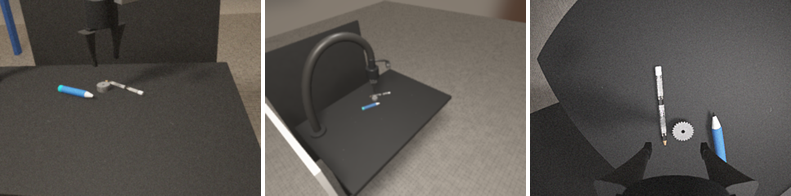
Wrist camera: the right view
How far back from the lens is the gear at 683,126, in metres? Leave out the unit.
0.225
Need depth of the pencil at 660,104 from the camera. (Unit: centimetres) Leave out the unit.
22.7
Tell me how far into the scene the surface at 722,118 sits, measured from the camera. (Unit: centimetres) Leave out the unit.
23.0
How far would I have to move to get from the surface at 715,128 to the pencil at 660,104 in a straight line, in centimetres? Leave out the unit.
10.1
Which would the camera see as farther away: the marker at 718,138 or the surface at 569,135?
surface at 569,135
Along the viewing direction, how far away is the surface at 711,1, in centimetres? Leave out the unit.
18.7
